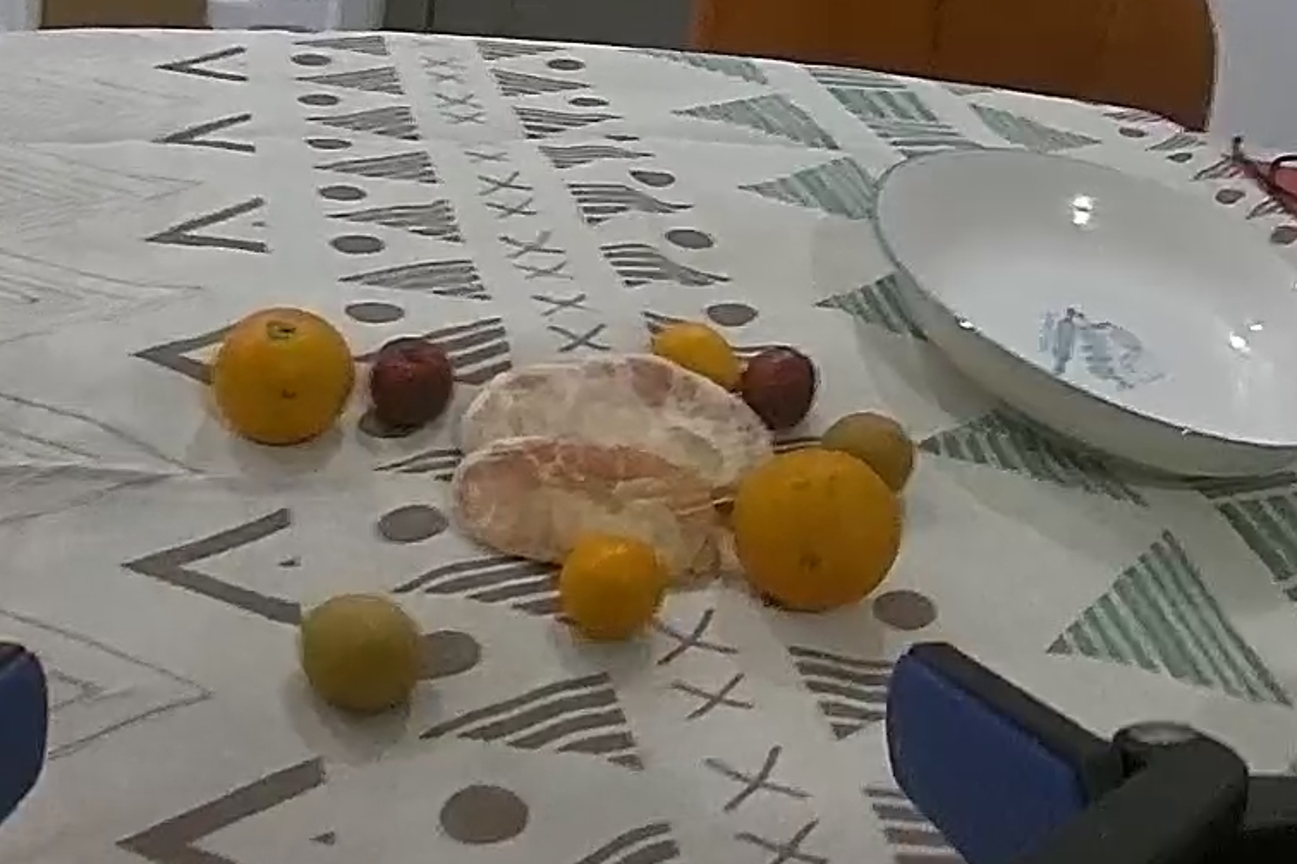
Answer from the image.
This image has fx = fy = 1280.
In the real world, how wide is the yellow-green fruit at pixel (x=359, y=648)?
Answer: About 3cm, judging by the image.
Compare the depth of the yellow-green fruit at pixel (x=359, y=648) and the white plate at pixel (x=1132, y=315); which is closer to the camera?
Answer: The yellow-green fruit is closest.
